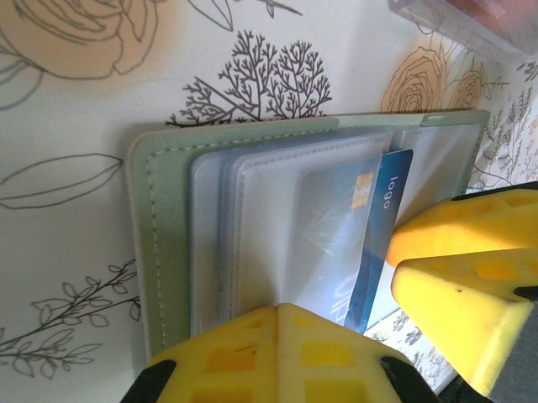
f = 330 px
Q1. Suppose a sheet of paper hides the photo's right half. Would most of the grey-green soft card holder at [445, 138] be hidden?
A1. yes

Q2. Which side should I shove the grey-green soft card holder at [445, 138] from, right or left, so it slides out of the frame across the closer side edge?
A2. left

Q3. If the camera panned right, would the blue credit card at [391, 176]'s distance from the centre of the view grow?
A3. no

